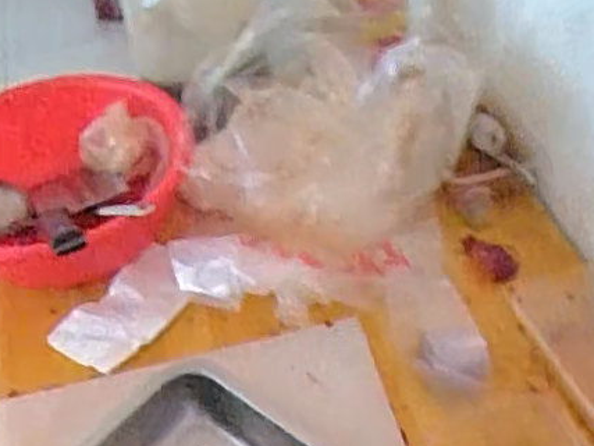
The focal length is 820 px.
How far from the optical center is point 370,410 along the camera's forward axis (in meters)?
0.719

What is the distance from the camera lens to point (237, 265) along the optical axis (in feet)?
2.524

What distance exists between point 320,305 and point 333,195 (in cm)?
10.9

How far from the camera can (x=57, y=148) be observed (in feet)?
3.086

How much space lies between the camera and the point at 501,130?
894 mm

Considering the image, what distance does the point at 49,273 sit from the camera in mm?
854

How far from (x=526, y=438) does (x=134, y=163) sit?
0.507 metres

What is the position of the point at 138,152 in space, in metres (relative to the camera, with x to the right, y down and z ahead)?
(-0.176, -0.078, 0.924)

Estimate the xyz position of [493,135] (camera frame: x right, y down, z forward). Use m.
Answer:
(0.216, -0.095, 0.899)

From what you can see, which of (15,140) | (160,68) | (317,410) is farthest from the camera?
(160,68)

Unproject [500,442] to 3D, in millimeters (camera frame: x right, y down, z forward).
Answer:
(169, 182, 671)

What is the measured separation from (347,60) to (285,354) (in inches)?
12.46

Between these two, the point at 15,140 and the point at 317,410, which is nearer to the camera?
the point at 317,410

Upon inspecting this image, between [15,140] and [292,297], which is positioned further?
[15,140]

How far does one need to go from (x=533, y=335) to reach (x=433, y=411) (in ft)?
0.393

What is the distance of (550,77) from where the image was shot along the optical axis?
2.632 ft

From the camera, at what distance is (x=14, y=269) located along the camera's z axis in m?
0.840

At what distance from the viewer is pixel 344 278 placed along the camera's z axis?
0.766 m

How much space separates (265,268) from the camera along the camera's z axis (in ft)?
2.519

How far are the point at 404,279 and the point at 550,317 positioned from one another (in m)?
0.137

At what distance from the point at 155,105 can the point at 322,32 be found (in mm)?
205

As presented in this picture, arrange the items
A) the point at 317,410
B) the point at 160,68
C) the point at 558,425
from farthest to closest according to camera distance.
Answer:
the point at 160,68 > the point at 317,410 > the point at 558,425

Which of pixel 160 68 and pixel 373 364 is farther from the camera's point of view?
pixel 160 68
